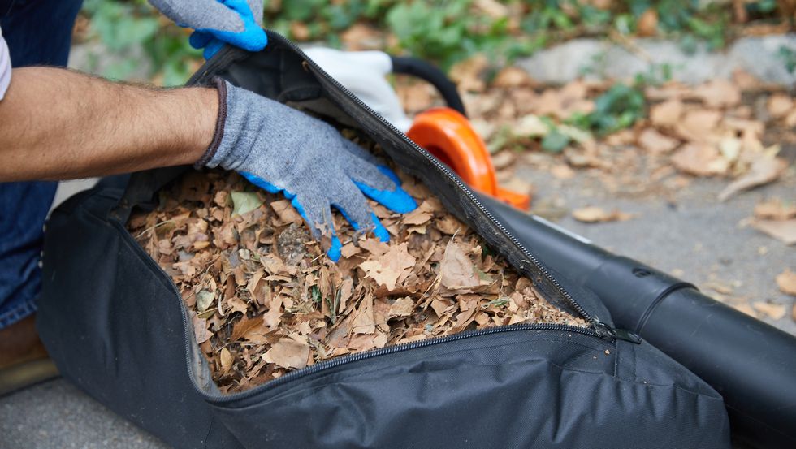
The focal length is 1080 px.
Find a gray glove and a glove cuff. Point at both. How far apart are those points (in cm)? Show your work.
Gray glove: at (301, 163), depth ≈ 100.2 cm
Glove cuff: at (218, 125), depth ≈ 97.1 cm
Gap in the image plane ≈ 7.9 cm
Depth gap = 100.2 - 97.1 = 3.1 cm
Straight-line distance = √(gap in the image plane² + depth gap²) = √(7.9² + 3.1²) = 8.5 cm
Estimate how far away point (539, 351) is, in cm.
87.3
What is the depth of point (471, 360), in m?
0.87
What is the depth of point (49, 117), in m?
0.90
